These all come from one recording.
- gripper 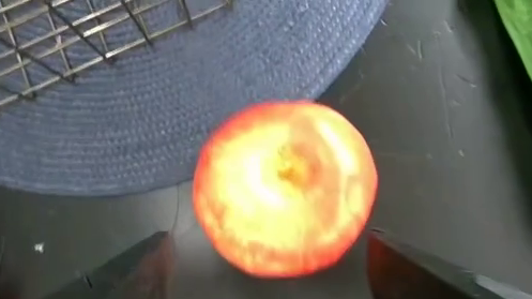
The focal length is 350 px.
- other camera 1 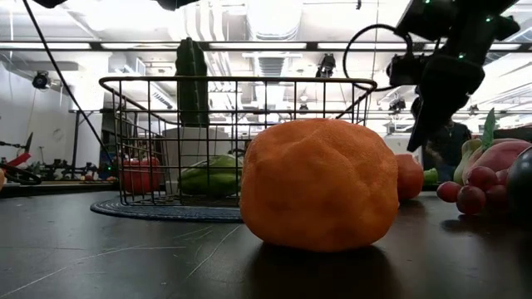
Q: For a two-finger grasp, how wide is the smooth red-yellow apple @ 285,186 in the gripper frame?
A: About 6.8 cm
